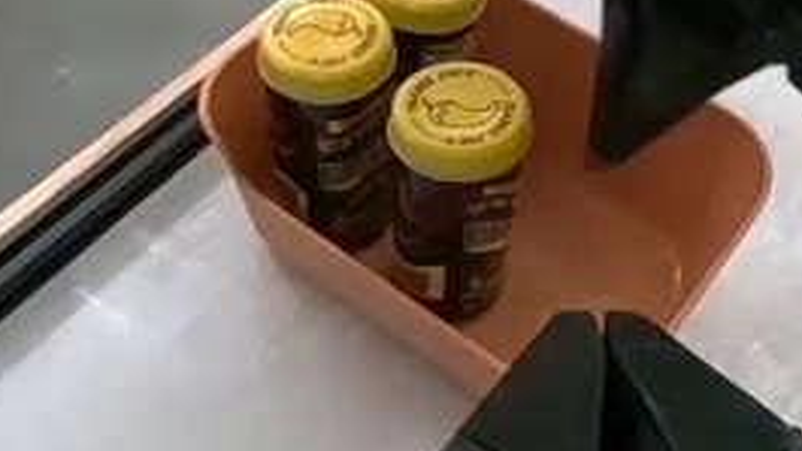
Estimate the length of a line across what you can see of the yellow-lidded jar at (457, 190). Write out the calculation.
Physical size ≈ 4.2 cm
Edge pixels: (397, 190), (516, 190)
Size in the image = 516 - 397 = 119 px
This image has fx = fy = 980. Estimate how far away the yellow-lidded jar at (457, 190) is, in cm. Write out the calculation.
Distance = focal length × physical size / size in the image = 980 × 4.2 / 119 = 34.6 cm
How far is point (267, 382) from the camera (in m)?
0.389
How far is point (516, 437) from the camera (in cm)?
7.4
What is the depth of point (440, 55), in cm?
39.2
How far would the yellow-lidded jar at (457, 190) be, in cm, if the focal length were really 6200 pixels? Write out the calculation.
Distance = focal length × physical size / size in the image = 6200 × 4.2 / 119 = 218.8 cm
